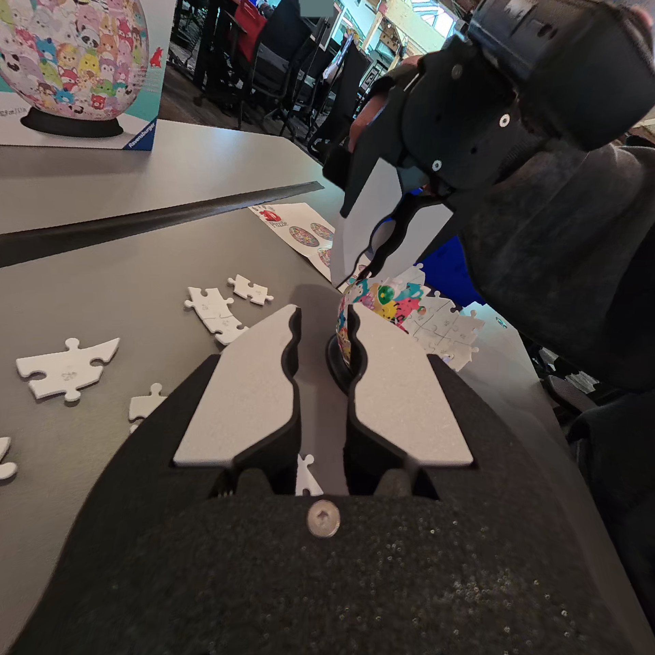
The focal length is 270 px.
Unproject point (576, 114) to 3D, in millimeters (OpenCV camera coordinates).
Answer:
(83, -71, 92)

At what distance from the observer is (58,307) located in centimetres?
15.7

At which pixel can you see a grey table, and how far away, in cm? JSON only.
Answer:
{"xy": [106, 290], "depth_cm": 17.9}

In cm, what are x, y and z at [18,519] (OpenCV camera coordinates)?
(-11.6, 7.2, 10.3)

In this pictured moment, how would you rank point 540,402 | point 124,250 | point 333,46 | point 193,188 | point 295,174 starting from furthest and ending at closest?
point 333,46
point 295,174
point 540,402
point 193,188
point 124,250

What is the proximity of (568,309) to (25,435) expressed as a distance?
447mm

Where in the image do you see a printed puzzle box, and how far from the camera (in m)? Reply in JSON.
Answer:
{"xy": [78, 71], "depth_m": 0.215}

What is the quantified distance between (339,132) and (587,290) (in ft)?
7.077

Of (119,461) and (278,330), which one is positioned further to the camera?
(278,330)

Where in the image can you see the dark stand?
[336,365]

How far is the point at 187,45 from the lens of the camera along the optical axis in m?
3.346

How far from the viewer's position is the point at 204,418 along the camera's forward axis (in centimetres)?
7.2

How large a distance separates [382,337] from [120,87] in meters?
0.336

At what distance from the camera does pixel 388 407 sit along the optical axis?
0.075m

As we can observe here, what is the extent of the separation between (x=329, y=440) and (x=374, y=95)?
0.771 feet

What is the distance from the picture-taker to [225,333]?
205mm

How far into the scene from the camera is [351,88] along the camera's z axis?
192.0cm

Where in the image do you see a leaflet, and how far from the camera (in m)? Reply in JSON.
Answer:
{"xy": [297, 230], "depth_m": 0.387}

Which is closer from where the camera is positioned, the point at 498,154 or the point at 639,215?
the point at 498,154

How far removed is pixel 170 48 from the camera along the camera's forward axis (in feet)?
9.644

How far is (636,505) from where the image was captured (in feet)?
1.020
